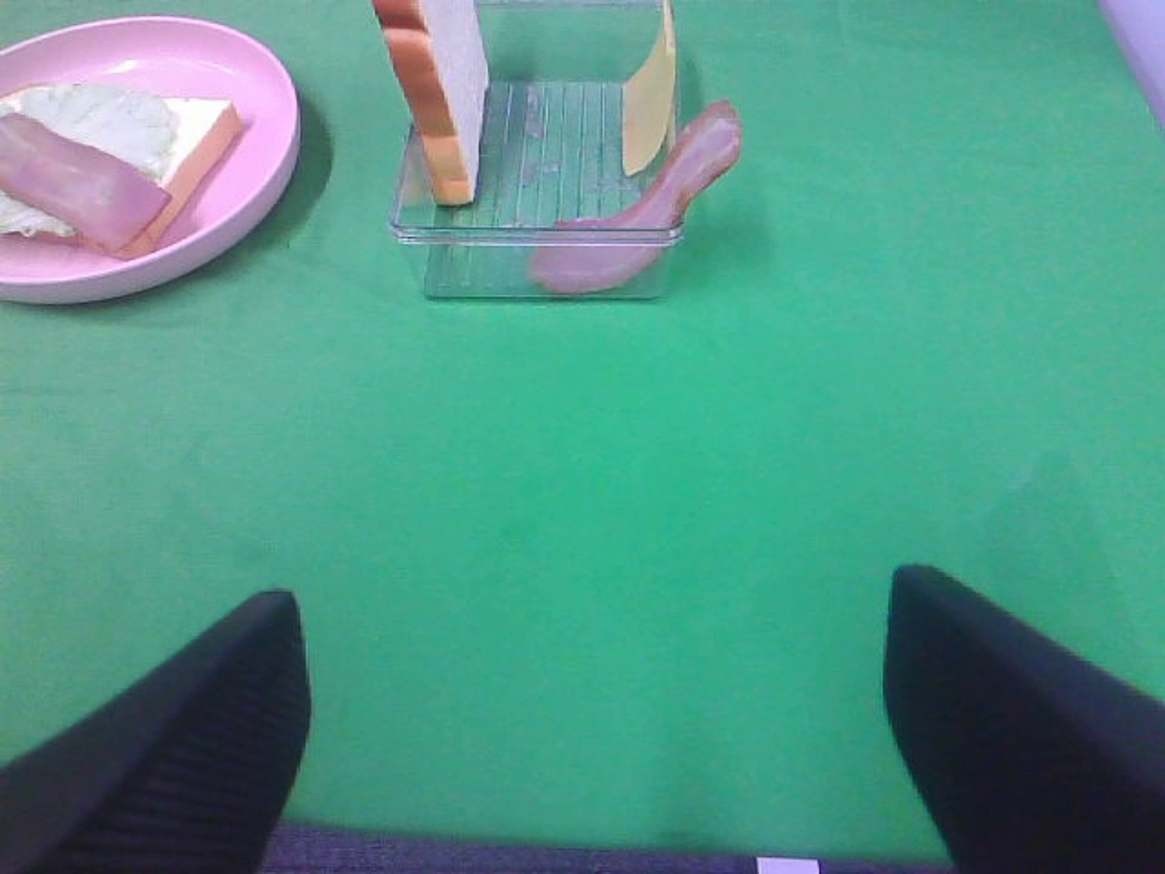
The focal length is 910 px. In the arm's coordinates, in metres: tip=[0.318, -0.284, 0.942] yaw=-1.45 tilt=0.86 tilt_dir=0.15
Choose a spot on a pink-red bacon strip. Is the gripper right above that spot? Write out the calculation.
Pink-red bacon strip: pixel (62, 177)
Spot straight below the gripper: (583, 801)
Gap right in the image ≈ -0.246 m
Gap up in the image ≈ 0.275 m
Image right, in the arm's axes = (cos(yaw), sin(yaw)) = (cos(-1.45), sin(-1.45)) = (0.121, -0.993)
Image up, in the arm's axes = (-sin(yaw), cos(yaw)) = (0.993, 0.121)
Move = gap right × image right + gap up × image up = -0.246 × (0.121, -0.993) + 0.275 × (0.993, 0.121) = (0.243, 0.278) m
New position = tip + move = (0.318, -0.284) + (0.243, 0.278) = (0.561, -0.006) m
Distance to move = √(0.243² + 0.278²) = 0.369 m
Lined up (within 0.02 m)? 0.369 ≥ 0.02, so no
